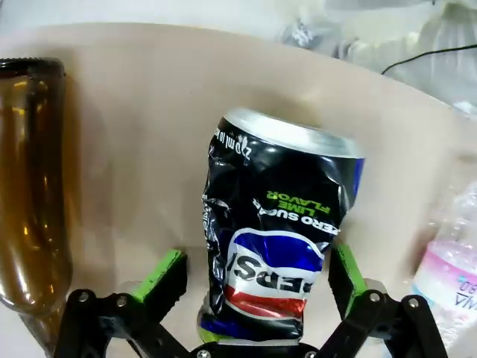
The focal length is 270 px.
[request] For a 0.09 meters opening, is the blue-and-red logo narrow enough? (Y/N)
[reply] Y
[request] Say the depth of the blue-and-red logo. Answer in m. Number only.
[reply] 0.092
